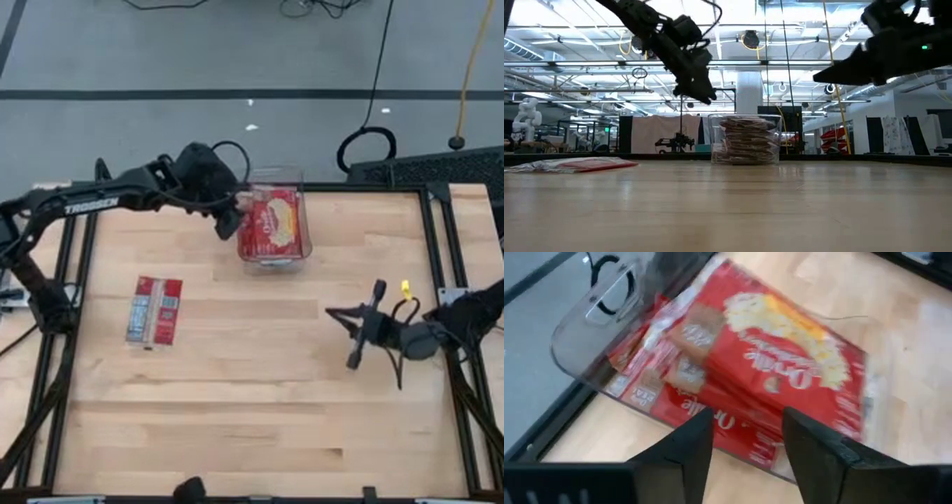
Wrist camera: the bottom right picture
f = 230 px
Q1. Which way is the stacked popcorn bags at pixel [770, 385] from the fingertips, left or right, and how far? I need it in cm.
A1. It's 1.8 centimetres to the right.

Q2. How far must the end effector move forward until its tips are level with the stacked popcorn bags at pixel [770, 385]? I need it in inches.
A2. 2.1 inches along the approach axis.

